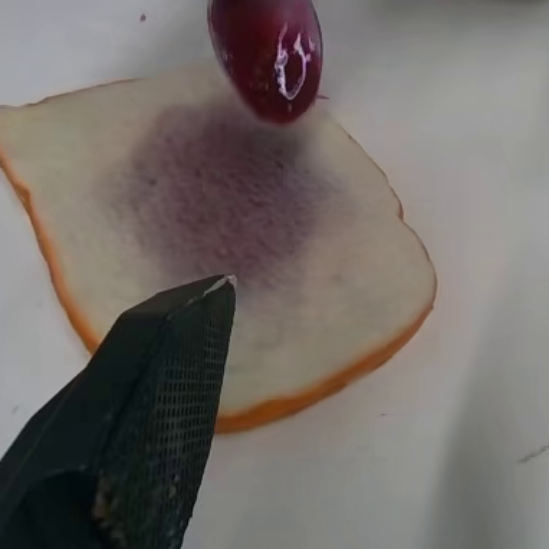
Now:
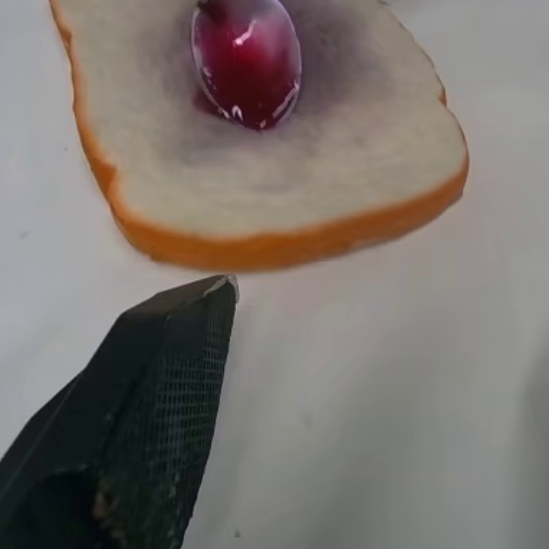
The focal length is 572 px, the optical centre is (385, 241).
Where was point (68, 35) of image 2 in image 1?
[25, 193]
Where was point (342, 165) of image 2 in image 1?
[326, 308]
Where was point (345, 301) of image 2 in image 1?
[347, 439]
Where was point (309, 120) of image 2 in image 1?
[286, 260]
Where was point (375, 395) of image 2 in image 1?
[390, 530]
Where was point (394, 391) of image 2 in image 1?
[405, 522]
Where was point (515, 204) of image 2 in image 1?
[478, 309]
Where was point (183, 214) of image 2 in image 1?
hidden
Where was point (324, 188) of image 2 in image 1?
[315, 338]
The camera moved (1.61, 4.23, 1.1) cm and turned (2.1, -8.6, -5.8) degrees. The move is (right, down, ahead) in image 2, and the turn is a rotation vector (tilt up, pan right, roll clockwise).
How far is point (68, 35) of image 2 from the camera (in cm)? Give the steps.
In image 1: (25, 193)
Lens distortion: small
Without the rotation = (25, 193) rotated by (-2.1, 8.6, 5.8) degrees = (141, 188)
Parallax in y = 188 - 35 = 153 px
Pixels from centre = 188 - 241 = -53 px
Depth = (focal length · move down - pixels from centre · move ahead) / parallax = (572 · 4.23 - (-53) · 1.1) / 153 = (2419.56 - (-58.3)) / 153 = 2477.86 / 153 = 16.2 cm
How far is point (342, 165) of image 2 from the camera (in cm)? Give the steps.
In image 1: (326, 308)
Lens distortion: small
Without the rotation = (326, 308) rotated by (-2.1, 8.6, 5.8) degrees = (404, 327)
Parallax in y = 327 - 165 = 162 px
Pixels from centre = 327 - 241 = 86 px
Depth = (focal length · move down - pixels from centre · move ahead) / parallax = (572 · 4.23 - 86 · 1.1) / 162 = (2419.56 - 94.6) / 162 = 2324.96 / 162 = 14.4 cm
